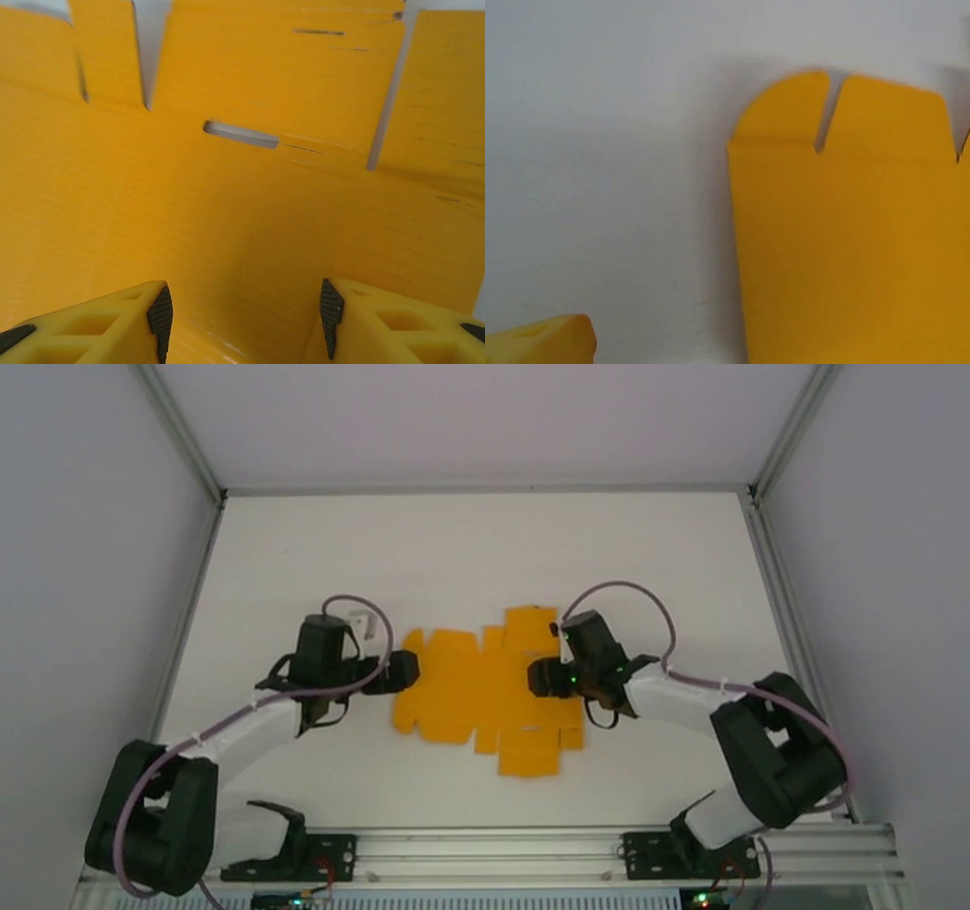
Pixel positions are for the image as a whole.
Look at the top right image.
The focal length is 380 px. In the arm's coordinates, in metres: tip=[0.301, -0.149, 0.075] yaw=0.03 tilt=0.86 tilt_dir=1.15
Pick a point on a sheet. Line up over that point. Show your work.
Sheet: pixel (872, 280)
Spot straight below the gripper: (710, 324)
Gap right in the image ≈ 0.073 m
Gap up in the image ≈ 0.018 m
Image right, in the arm's axes = (cos(yaw), sin(yaw)) = (cos(0.03), sin(0.03)) = (1.000, 0.030)
Image up, in the arm's axes = (-sin(yaw), cos(yaw)) = (-0.030, 1.000)
Move = gap right × image right + gap up × image up = 0.073 × (1.000, 0.030) + 0.018 × (-0.030, 1.000) = (0.072, 0.020) m
Target = tip + move = (0.301, -0.149) + (0.072, 0.020) = (0.373, -0.129) m
Distance to move = √(0.072² + 0.020²) = 0.075 m
Already lined up (within 0.02 m)? 0.075 ≥ 0.02, so no
